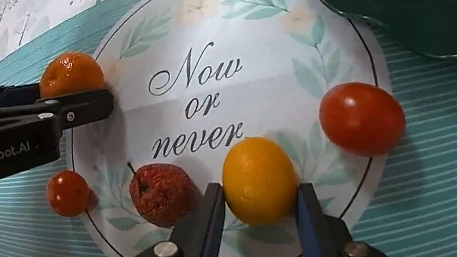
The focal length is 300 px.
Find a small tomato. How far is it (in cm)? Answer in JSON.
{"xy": [68, 193], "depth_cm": 14.1}
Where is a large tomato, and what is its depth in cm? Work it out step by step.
Location: (361, 117)
Edge pixels: (348, 152), (374, 85)
Span in the image = sqrt((374 - 348)^2 + (152 - 85)^2) = 72 px
Real span ≈ 2.8 cm
Depth = focal length * real span / span in the image = 300 * 2.8 / 72 = 11.7 cm
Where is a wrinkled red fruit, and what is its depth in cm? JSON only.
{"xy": [161, 193], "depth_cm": 12.2}
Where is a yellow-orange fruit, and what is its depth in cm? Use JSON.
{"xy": [259, 180], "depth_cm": 10.5}
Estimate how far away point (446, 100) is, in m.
0.126
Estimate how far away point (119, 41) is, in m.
0.194
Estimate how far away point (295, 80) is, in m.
0.150
